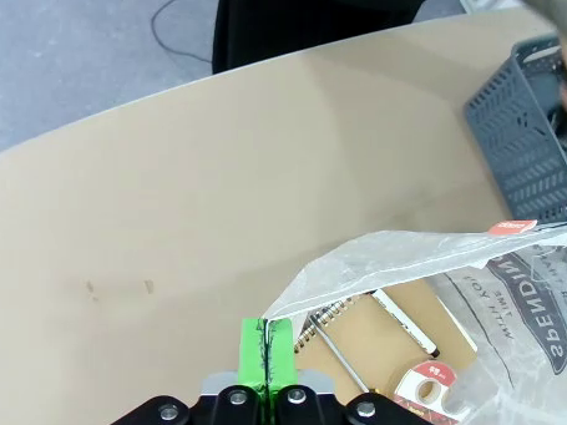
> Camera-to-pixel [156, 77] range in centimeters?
143.0
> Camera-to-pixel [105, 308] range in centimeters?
40.3
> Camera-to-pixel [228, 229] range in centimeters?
43.7
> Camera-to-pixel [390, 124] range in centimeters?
43.8
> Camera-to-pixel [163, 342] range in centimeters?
40.5
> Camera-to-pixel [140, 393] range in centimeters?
39.0
